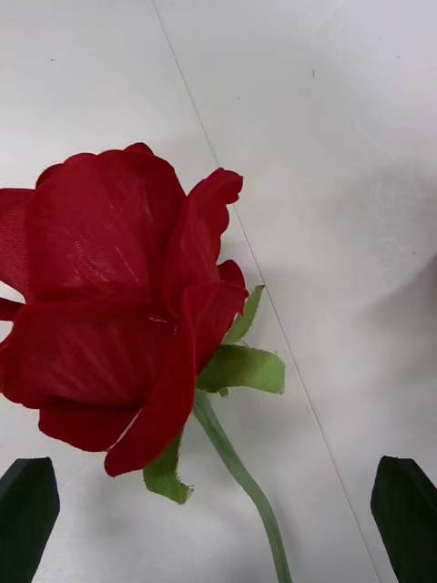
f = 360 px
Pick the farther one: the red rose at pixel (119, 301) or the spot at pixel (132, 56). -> the spot at pixel (132, 56)
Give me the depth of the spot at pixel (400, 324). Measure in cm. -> approx. 15.6 centimeters
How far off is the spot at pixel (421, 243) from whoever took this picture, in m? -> approx. 0.165 meters
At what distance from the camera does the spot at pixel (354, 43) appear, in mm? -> approx. 185 millimeters
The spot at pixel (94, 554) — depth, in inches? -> approx. 5.0 inches
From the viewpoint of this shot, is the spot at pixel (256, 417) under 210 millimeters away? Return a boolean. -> true
